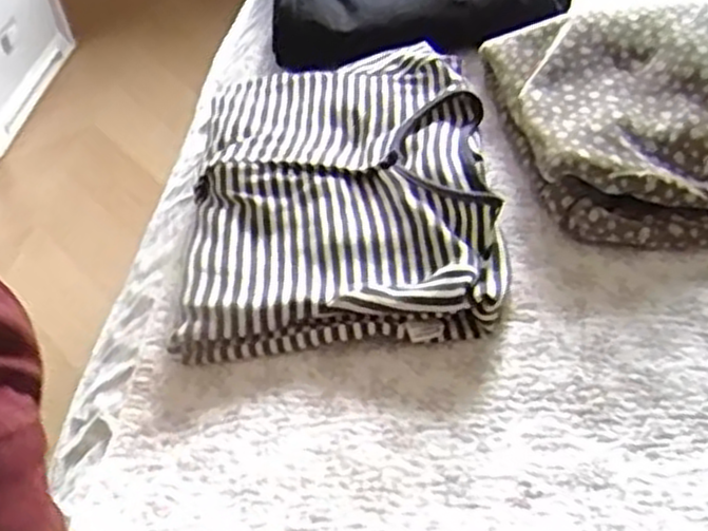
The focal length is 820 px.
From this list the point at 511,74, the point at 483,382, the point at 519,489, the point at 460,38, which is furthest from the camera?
the point at 460,38

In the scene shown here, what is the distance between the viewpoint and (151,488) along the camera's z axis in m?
0.474

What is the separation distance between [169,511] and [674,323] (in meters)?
0.323

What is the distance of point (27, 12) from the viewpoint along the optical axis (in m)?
1.808

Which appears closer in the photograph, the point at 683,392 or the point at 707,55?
the point at 683,392

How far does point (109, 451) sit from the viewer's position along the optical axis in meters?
0.504

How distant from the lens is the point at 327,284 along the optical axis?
0.529 m

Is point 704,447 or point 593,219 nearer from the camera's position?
point 704,447

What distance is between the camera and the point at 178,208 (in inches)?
26.02

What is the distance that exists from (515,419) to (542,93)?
259 millimetres

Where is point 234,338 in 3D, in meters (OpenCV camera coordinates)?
(-0.074, 0.046, 0.521)

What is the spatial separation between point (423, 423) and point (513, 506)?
0.231ft

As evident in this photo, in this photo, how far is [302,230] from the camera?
0.570 m

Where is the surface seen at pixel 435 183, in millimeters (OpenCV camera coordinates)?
(57, -57, 563)

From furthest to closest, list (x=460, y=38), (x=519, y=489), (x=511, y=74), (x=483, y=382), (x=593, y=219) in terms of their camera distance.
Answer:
1. (x=460, y=38)
2. (x=511, y=74)
3. (x=593, y=219)
4. (x=483, y=382)
5. (x=519, y=489)

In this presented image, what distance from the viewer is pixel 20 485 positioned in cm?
29.0

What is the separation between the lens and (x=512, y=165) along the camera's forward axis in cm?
63.8

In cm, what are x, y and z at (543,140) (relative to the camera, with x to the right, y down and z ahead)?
(13.3, -8.7, 56.1)

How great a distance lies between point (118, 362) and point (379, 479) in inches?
8.31

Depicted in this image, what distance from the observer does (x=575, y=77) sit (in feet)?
2.012

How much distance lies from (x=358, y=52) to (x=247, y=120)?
0.412 ft

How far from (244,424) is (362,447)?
0.244 feet

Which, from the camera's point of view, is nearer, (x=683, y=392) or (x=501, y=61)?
(x=683, y=392)
